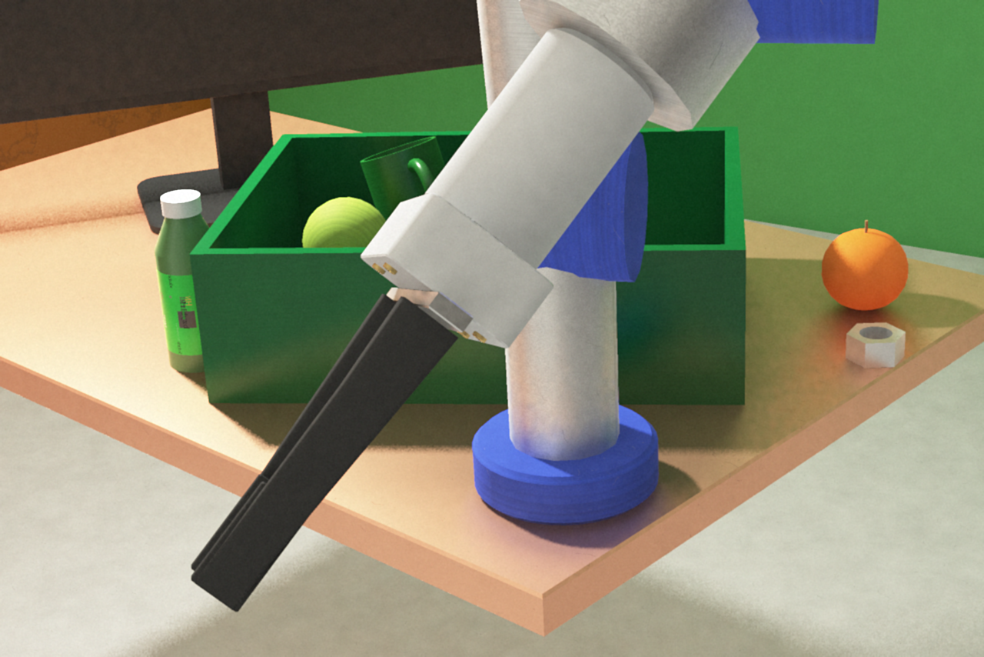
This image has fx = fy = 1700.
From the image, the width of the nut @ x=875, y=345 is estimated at 0.04 meters.
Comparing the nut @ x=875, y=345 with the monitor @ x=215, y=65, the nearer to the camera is the nut.
